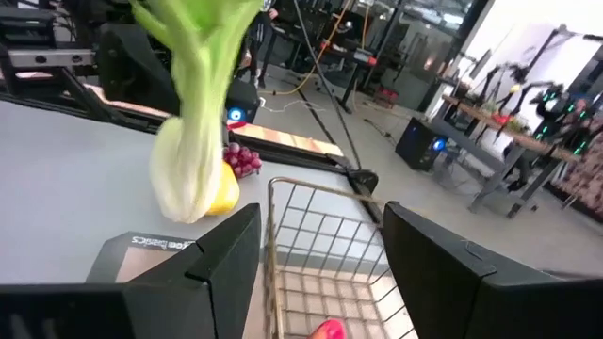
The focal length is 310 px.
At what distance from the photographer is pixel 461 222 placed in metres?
2.764

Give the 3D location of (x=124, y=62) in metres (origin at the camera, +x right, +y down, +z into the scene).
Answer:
(-0.125, -0.075, 0.216)

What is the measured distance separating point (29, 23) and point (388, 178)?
3.097 meters

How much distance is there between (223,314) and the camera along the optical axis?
0.067m

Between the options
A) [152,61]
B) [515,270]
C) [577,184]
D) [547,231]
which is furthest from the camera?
[577,184]

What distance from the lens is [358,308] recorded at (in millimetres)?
394

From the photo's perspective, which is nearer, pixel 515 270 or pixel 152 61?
pixel 515 270

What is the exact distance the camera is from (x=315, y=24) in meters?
4.026

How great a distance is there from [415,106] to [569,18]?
76.70 inches

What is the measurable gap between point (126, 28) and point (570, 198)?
5.230 m

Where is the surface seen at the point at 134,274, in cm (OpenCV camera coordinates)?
(-17.7, 11.4, 32.4)

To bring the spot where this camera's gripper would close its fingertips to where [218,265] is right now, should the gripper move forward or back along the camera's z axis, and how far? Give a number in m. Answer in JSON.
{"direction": "back", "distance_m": 0.045}

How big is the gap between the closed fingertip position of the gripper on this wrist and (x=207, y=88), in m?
0.126

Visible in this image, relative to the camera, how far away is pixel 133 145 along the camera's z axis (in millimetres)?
520

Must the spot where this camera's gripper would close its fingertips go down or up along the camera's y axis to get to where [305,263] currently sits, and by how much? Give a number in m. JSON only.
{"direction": "down", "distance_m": 0.115}

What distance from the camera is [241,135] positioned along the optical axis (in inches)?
26.08

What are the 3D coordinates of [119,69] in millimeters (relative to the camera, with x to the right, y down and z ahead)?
(-131, -71, 220)

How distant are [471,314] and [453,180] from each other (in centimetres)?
403.5

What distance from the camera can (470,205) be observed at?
3203 millimetres

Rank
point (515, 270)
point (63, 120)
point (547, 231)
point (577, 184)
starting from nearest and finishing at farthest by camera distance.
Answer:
1. point (515, 270)
2. point (63, 120)
3. point (547, 231)
4. point (577, 184)

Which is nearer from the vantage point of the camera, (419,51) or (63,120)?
(63,120)

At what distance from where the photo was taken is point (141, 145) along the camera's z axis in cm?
52.9

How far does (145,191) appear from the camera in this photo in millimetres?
439

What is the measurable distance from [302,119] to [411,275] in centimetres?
352.9

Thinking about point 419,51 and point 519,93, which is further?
point 419,51

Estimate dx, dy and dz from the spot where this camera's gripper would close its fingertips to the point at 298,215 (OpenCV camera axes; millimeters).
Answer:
(-14, 62, 415)

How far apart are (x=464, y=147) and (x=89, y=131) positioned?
3.612 metres
